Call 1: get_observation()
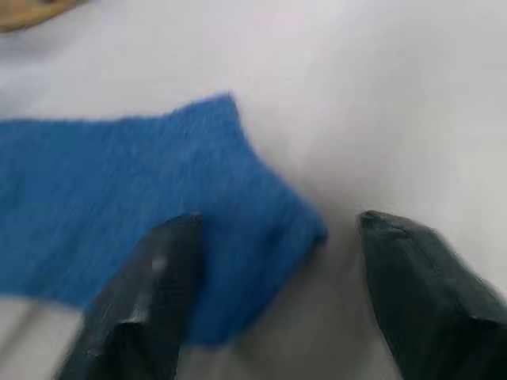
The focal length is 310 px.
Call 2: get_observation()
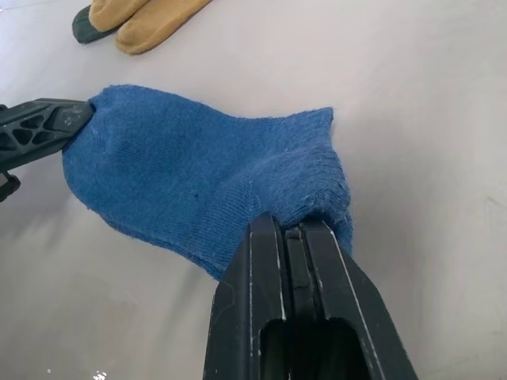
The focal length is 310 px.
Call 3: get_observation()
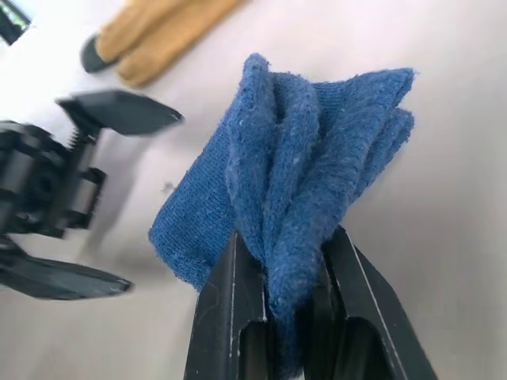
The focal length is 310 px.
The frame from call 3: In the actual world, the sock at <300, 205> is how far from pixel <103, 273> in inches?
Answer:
4.2 inches
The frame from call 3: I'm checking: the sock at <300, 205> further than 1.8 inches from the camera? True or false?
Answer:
True
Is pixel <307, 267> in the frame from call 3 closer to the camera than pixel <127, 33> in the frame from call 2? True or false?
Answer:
True
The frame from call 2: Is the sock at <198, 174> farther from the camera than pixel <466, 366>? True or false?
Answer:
True
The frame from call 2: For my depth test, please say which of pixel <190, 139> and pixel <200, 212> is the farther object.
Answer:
Pixel <190, 139>
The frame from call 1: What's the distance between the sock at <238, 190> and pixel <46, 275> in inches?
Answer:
2.7 inches
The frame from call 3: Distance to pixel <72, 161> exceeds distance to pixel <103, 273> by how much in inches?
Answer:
1.4 inches
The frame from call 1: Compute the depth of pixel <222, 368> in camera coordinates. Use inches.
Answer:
3.3 inches
